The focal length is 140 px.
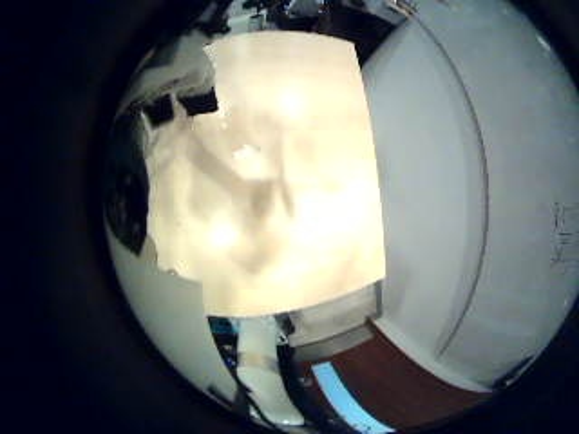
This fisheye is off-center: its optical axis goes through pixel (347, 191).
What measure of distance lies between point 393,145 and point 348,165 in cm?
63.8

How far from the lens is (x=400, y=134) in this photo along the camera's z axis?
0.75 metres

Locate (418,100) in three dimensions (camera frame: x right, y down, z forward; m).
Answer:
(0.386, -0.493, 0.595)

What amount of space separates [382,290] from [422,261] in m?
0.66

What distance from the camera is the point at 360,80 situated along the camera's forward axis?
32.4 centimetres

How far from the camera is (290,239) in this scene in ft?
0.80

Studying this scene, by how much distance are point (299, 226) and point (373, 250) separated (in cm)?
19.3

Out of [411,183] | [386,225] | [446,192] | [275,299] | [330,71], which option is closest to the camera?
[275,299]

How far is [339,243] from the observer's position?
28.6 centimetres

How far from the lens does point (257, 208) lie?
219mm

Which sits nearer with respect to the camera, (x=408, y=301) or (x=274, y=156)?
(x=274, y=156)

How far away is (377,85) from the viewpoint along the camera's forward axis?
832mm

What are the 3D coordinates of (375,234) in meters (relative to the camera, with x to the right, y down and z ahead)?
(0.070, 0.108, 0.327)

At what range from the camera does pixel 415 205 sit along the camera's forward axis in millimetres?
734

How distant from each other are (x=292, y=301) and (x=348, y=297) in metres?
1.11

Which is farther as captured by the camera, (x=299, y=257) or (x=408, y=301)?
(x=408, y=301)

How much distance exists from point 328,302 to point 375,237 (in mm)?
1110

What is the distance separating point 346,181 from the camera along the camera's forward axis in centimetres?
29.8

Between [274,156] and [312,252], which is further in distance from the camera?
[312,252]

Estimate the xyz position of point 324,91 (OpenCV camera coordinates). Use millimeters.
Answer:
(-55, -240, 277)

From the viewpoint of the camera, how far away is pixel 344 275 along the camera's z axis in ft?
0.95

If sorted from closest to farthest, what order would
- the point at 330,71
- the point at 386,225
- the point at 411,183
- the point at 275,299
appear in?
the point at 275,299 → the point at 330,71 → the point at 411,183 → the point at 386,225

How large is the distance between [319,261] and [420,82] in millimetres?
920
